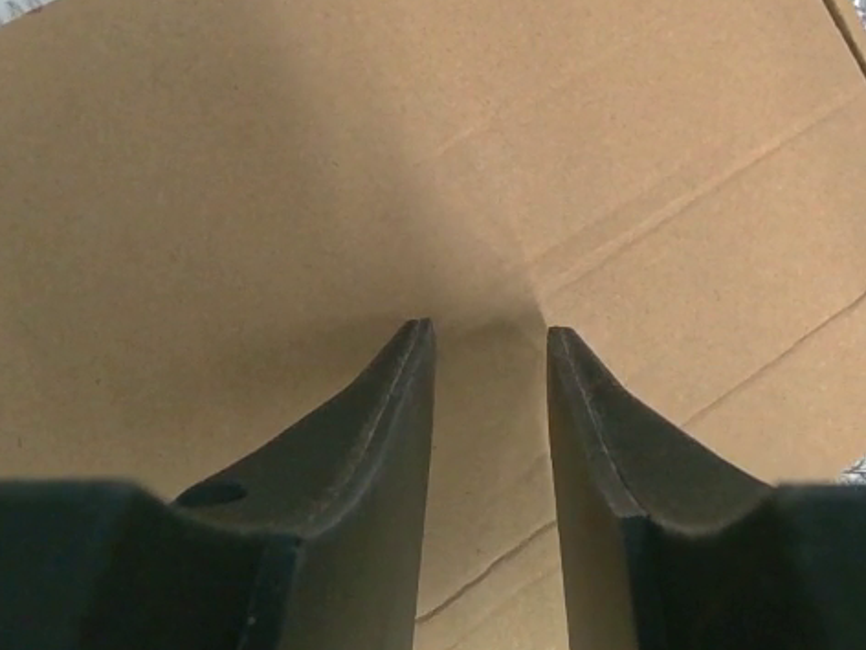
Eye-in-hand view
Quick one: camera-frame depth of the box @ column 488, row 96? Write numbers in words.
Fifteen centimetres
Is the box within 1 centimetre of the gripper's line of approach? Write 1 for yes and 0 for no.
0
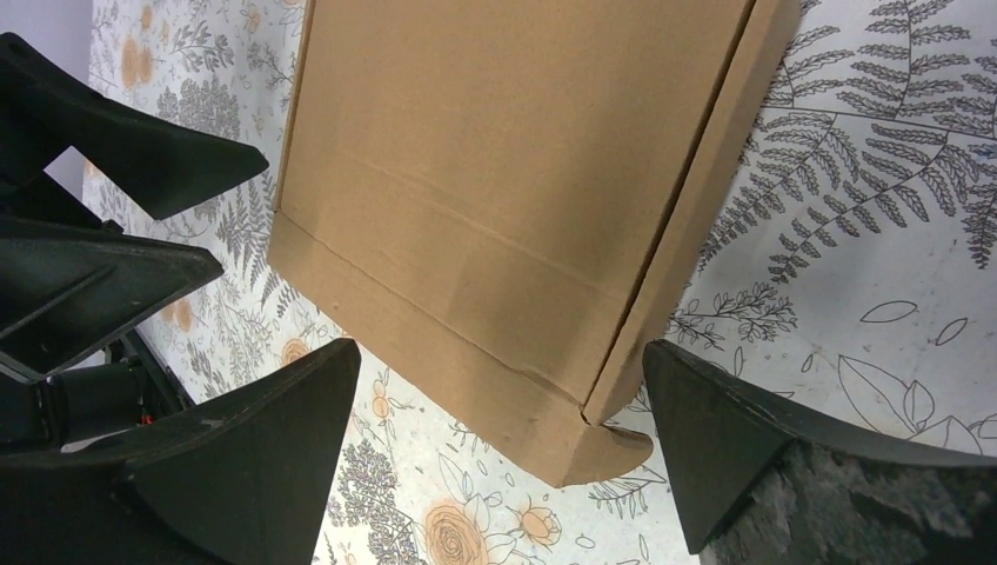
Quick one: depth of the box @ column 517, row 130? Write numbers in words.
Sixteen centimetres
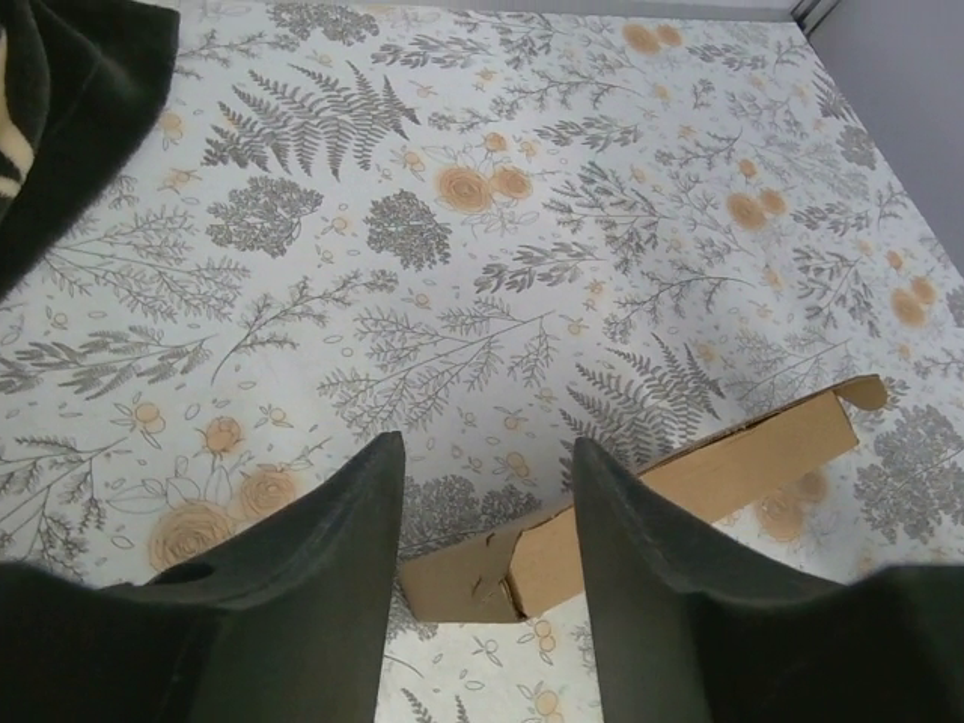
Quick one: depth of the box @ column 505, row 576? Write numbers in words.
Twenty-two centimetres
